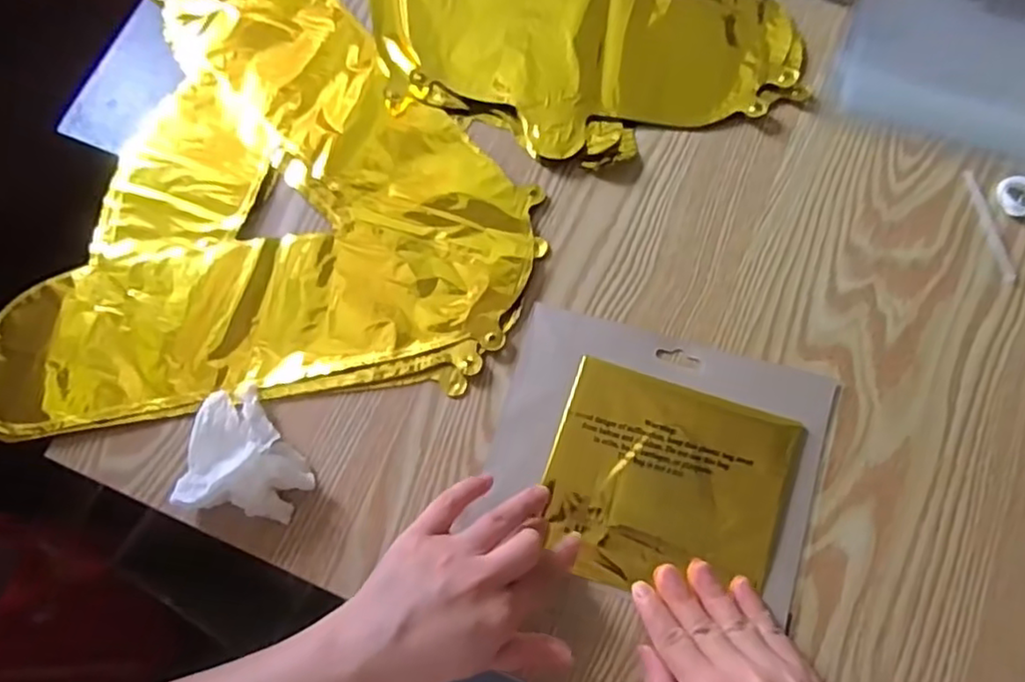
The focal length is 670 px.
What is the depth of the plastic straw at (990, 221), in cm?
43.0
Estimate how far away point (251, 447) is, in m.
0.386
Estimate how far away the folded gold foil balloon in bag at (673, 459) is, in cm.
40.3
